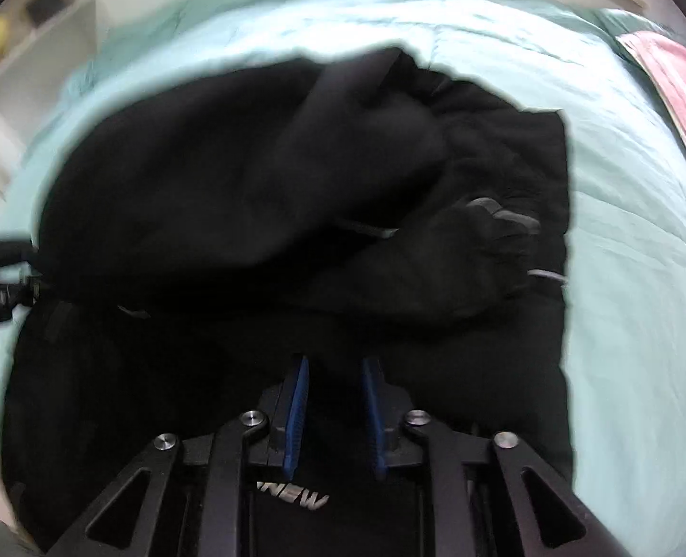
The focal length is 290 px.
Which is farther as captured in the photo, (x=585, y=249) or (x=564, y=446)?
(x=585, y=249)

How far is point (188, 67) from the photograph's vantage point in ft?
1.275

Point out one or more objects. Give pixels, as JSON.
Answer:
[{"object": "grey cuff", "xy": [522, 222]}]

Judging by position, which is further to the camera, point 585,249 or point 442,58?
point 442,58

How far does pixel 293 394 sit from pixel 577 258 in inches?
8.17

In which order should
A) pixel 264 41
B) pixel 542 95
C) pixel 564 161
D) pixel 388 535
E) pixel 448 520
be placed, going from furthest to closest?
pixel 264 41
pixel 542 95
pixel 564 161
pixel 388 535
pixel 448 520

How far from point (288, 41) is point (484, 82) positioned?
1.024 ft

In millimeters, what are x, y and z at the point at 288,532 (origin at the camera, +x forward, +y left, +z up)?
(83, 21, -101)

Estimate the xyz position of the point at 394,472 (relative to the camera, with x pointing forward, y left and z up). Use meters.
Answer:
(0.061, -0.013, -0.049)

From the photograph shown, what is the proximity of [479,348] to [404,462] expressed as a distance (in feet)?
0.212

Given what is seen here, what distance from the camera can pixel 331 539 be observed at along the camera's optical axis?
8.2 cm

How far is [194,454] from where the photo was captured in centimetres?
6.1

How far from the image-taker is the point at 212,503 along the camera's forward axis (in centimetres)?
4.3

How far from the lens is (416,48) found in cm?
29.8

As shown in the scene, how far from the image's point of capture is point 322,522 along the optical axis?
8.6cm

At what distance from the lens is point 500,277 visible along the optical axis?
4.18 inches

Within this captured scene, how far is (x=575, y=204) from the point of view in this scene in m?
0.180

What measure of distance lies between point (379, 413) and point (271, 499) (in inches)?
2.60
